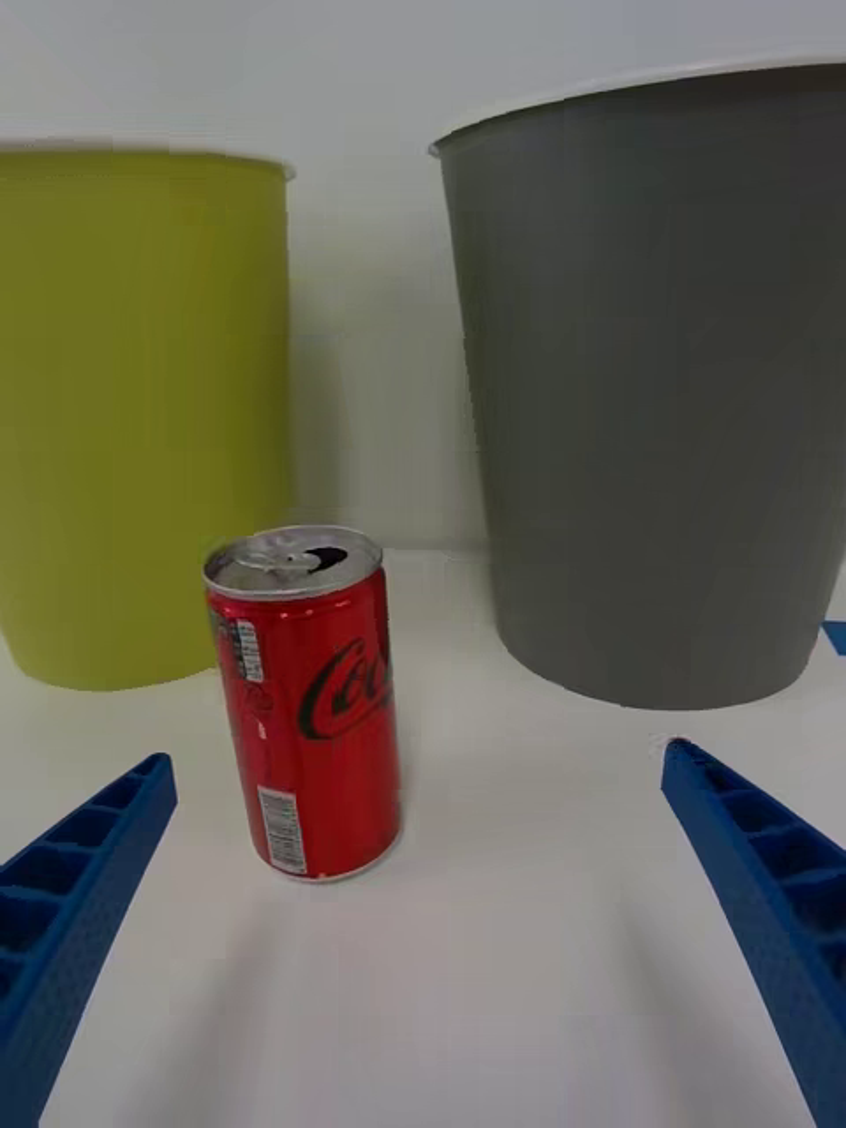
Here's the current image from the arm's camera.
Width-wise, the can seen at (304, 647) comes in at 48 mm.
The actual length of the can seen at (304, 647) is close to 113 mm.
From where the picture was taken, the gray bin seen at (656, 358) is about 234 mm away.
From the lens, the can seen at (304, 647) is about 184 mm away.
